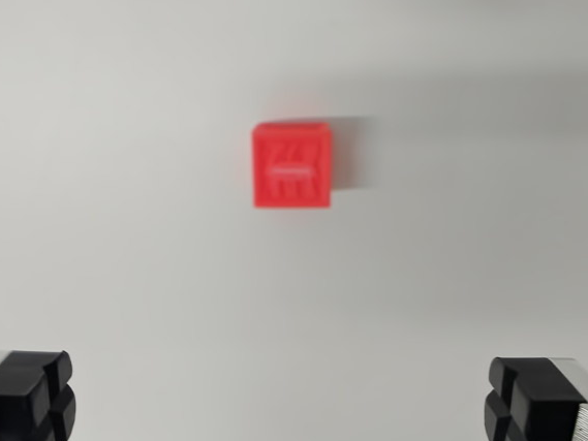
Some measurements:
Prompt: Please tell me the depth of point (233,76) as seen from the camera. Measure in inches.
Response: 15.4

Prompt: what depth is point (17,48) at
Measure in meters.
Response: 0.386

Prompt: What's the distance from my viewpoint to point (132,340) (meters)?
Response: 0.447

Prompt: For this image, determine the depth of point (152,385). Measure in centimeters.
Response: 45.9

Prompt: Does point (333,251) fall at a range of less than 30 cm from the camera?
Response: nope

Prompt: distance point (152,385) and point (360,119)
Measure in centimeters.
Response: 28.9

